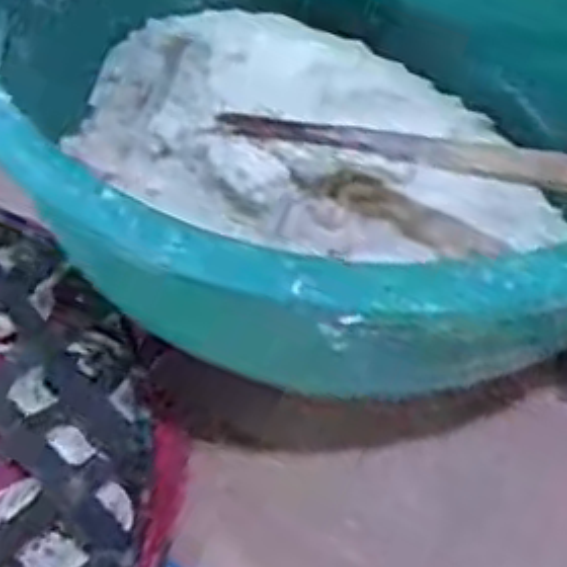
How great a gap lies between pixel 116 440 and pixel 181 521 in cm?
5.2

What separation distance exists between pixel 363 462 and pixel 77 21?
34.3cm

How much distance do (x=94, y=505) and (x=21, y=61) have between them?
29.7 centimetres

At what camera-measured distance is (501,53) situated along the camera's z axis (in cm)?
83.3

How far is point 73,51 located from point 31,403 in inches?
10.19

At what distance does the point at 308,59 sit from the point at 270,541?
11.41 inches

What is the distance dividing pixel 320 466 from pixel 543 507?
0.380ft

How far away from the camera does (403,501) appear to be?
0.636 metres

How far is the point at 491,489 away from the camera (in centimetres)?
64.0

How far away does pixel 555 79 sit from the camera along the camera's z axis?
806 millimetres

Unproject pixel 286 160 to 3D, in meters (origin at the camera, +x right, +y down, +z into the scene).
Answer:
(0.001, -0.062, 0.601)

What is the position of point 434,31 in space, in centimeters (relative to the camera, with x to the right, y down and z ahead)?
(10.8, -18.1, 84.3)

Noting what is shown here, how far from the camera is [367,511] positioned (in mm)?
633

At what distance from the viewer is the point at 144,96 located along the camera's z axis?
74.8 centimetres

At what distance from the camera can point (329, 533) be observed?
62.6 centimetres

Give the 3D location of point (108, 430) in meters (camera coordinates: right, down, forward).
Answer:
(-0.091, 0.075, 0.623)

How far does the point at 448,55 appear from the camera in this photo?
2.777 feet

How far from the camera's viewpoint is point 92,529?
593mm
